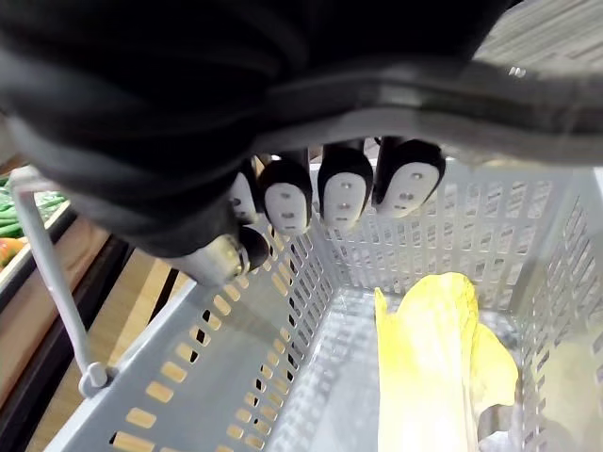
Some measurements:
Q1. Estimate the camera's range to pixel (318, 316). Report lengths in millimetres.
A1. 331 mm.

Q2. Estimate the camera's range to pixel (53, 16). Report lengths in millimetres.
A2. 37 mm.

Q3. Estimate the camera's range to pixel (427, 189). Report lengths in millimetres.
A3. 89 mm.

Q4. Estimate the camera's range to pixel (441, 247). Report lengths in millimetres.
A4. 262 mm.

Q5. Estimate the camera's range to pixel (507, 271). Report lengths in millimetres.
A5. 245 mm.

